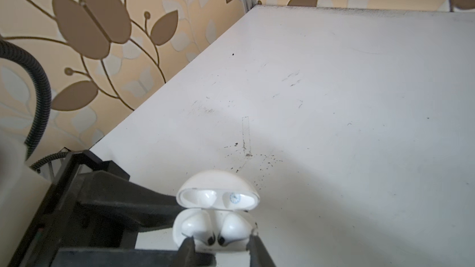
How far across, left or right, is the white charging case located at (208,246) from the jaws?
Left 0.2 in

